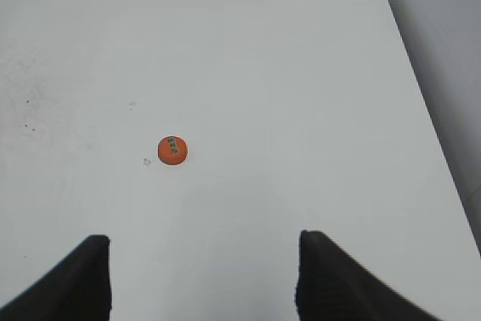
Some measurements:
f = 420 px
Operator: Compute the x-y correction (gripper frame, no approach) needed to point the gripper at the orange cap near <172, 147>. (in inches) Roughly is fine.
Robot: left: 1 inch, down: 3 inches
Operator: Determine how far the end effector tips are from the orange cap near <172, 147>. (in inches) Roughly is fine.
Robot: 12 inches
